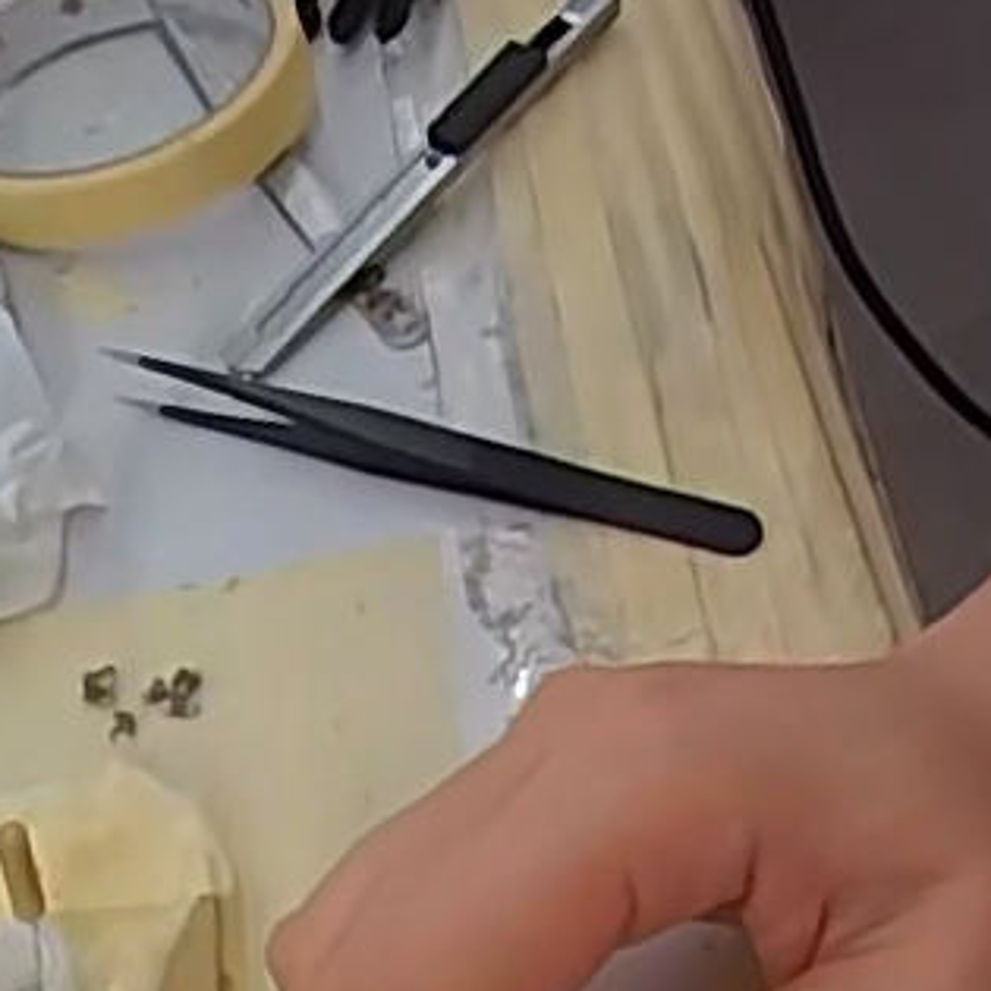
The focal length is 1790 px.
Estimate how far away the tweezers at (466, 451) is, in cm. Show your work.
Opposite edges: (116, 359), (763, 538)
Real size across the line of sight ≈ 12.8 cm
Size in the image = √((763 − 116)² + (538 − 359)²) = 671 px
Distance from the camera = focal length × real size / size in the image = 1790 × 12.8 / 671 = 34.1 cm
